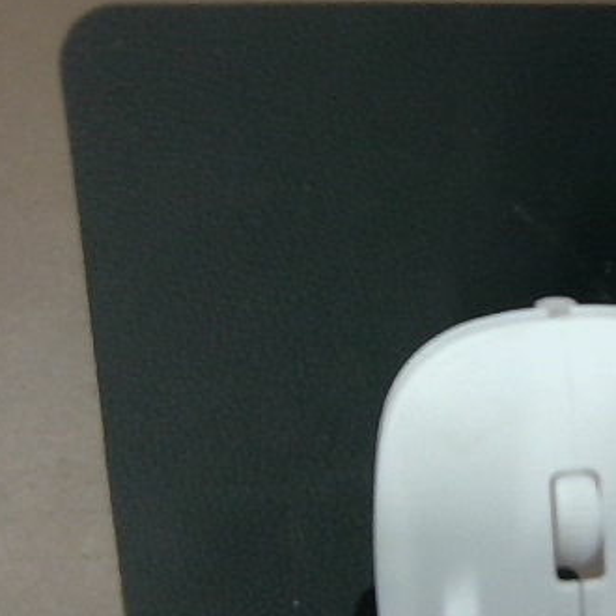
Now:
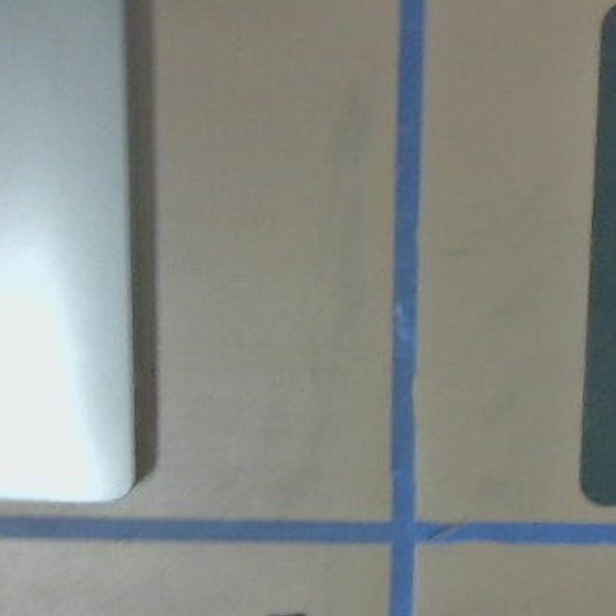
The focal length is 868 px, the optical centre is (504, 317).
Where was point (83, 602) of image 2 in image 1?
out of view
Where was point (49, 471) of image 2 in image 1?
out of view
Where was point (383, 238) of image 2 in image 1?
out of view
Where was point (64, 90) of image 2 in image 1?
out of view
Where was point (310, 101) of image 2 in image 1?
out of view
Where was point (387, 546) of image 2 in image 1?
out of view
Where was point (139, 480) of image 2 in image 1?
out of view
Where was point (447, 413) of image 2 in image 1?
out of view
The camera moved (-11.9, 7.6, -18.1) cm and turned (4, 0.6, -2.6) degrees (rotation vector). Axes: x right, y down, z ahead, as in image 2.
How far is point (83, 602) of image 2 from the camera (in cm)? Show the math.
Match in image 1: out of view, so can't triangulate
Estimated depth ~ 35.9 cm
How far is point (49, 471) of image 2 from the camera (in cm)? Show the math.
Match in image 1: out of view, so can't triangulate
Estimated depth ~ 34.1 cm
